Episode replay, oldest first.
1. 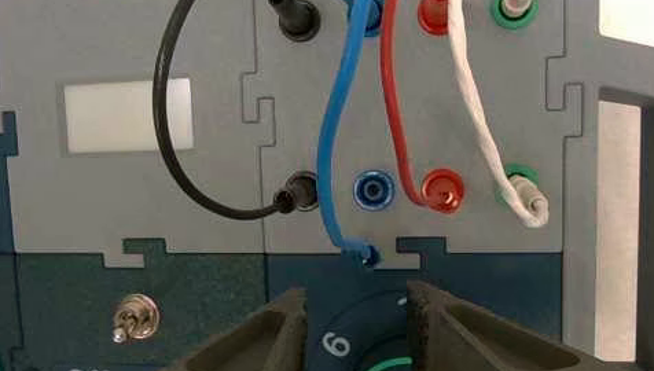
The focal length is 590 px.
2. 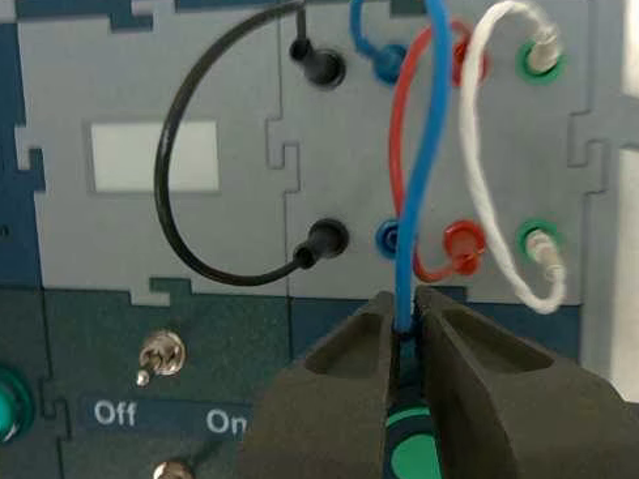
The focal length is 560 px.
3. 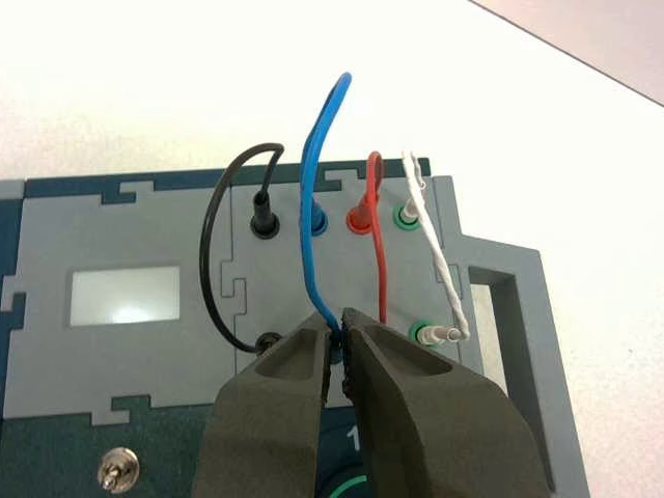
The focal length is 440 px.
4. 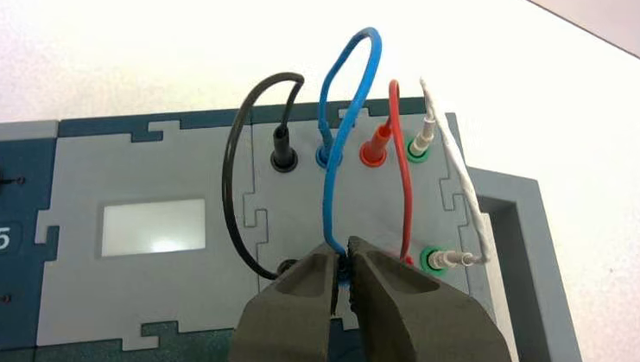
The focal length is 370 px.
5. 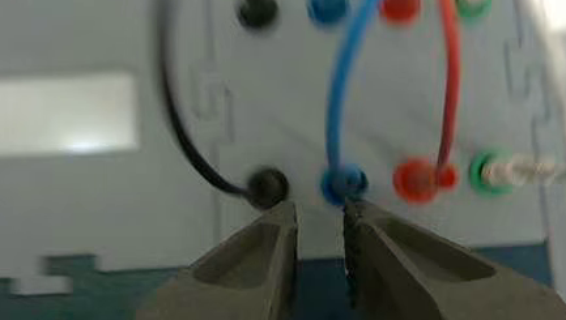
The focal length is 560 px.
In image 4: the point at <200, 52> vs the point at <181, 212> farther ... The point at <200, 52>
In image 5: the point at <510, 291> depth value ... 8.5 cm
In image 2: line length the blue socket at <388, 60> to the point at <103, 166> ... 11.2 cm
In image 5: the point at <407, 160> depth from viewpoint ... 17.3 cm
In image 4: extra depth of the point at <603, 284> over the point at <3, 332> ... 10.2 cm
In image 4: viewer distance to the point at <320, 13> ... 31.9 cm
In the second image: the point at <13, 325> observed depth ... 23.4 cm
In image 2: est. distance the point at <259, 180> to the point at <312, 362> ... 11.3 cm
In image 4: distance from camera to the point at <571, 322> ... 17.2 cm
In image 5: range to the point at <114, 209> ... 17.4 cm
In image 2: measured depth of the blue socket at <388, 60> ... 17.2 cm
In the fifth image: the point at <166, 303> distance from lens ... 8.1 cm
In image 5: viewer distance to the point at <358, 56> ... 17.6 cm
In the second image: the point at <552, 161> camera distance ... 16.9 cm
